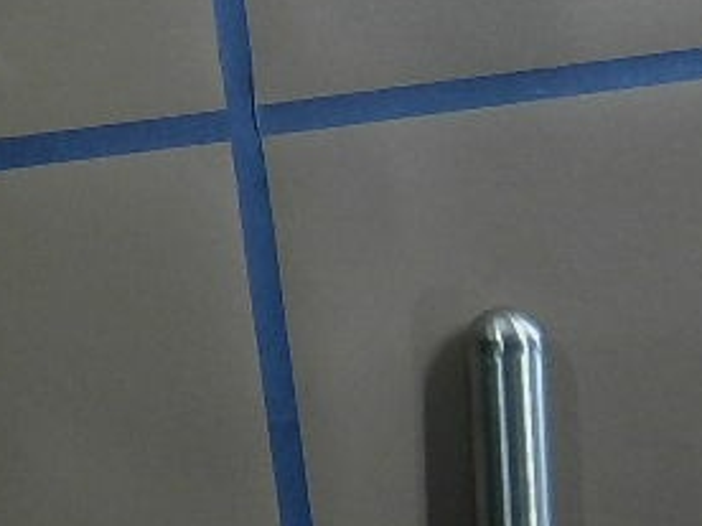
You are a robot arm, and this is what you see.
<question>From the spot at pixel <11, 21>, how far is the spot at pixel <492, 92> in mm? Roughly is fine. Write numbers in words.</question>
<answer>One hundred fifty-two millimetres.</answer>
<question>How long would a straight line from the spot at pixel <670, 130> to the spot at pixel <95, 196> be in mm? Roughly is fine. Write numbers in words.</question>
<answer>One hundred eighty-two millimetres.</answer>
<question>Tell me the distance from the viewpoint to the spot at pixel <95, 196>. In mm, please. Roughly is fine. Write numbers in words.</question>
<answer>Three hundred sixty millimetres.</answer>
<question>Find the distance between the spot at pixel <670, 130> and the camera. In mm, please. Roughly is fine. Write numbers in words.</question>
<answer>Three hundred eighty-nine millimetres.</answer>
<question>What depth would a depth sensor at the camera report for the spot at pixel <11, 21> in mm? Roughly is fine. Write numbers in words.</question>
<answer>Three hundred fifty-two millimetres.</answer>
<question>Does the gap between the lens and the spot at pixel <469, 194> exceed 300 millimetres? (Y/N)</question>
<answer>Y.</answer>
